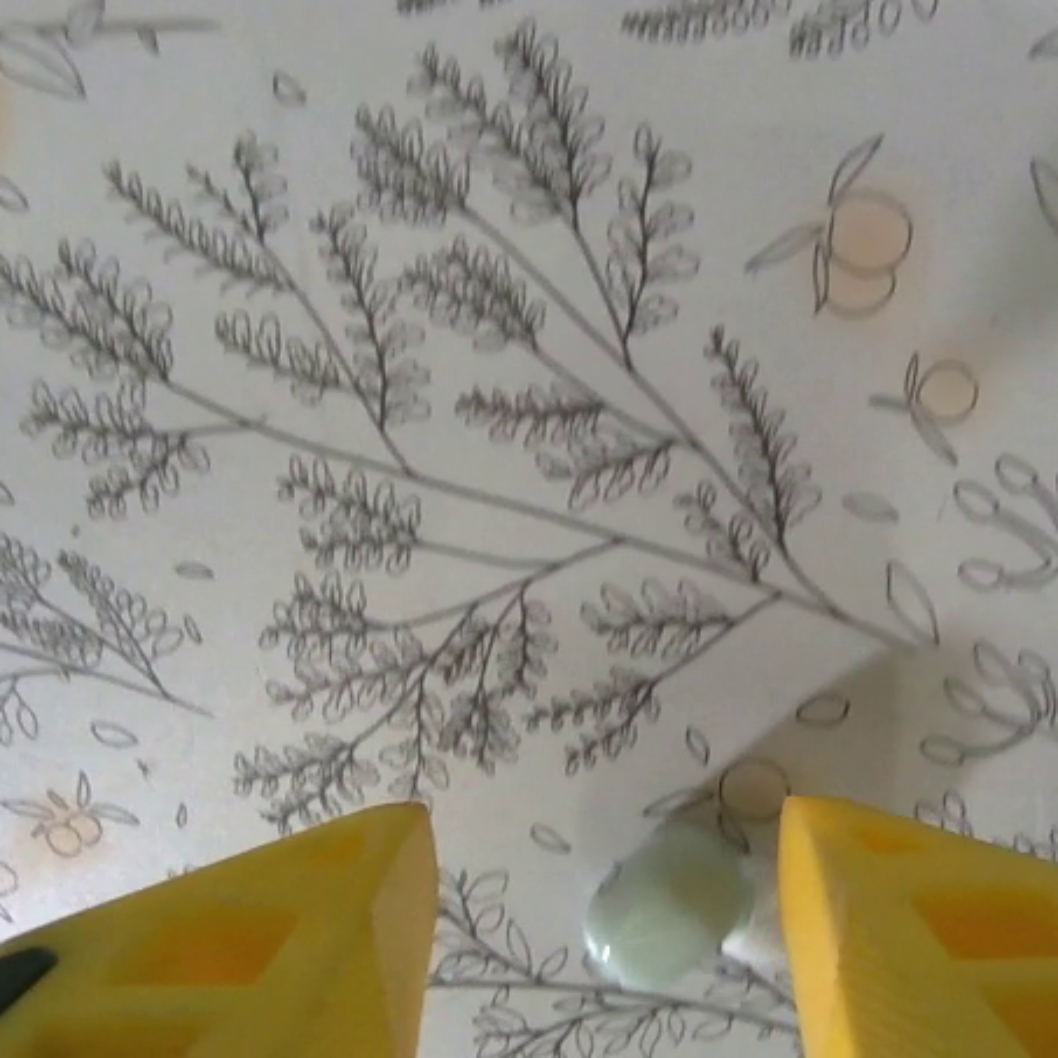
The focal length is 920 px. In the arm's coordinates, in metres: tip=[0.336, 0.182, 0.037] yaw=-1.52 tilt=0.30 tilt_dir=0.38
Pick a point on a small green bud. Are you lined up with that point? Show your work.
Small green bud: pixel (666, 914)
Where the gripper would land: (624, 744)
Offset right in the picture ~ 0.006 m
Offset up in the picture ~ -0.018 m
Picture right, in the arm's axes = (cos(yaw), sin(yaw)) = (cos(-1.52), sin(-1.52)) = (0.051, -0.999)
Picture up, in the arm's axes = (-sin(yaw), cos(yaw)) = (0.999, 0.051)
Move = offset right * picture right + offset up * picture up = 0.006 * (0.051, -0.999) + (-0.018) * (0.999, 0.051) = (-0.018, -0.007) m
Target = tip + move = (0.336, 0.182) + (-0.018, -0.007) = (0.318, 0.175) m
Distance to move = sqrt((-0.018)**2 + (-0.007)**2) = 0.019 m
Lined up (within 0.02 m)? 0.019 < 0.02, so yes
